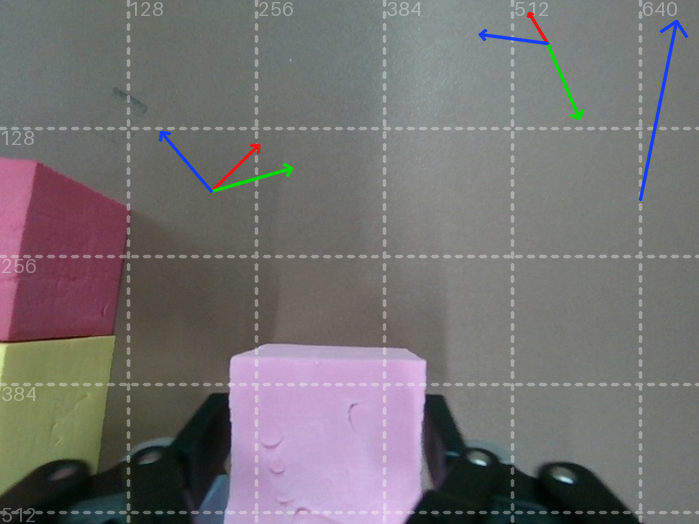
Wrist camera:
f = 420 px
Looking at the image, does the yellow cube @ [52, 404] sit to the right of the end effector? No.
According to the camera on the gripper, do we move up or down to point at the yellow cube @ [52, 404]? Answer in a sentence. The answer is up.
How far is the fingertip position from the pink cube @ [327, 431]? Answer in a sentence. I estimate 37 mm.
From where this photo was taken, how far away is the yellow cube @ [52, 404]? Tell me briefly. Maybe 149 mm.
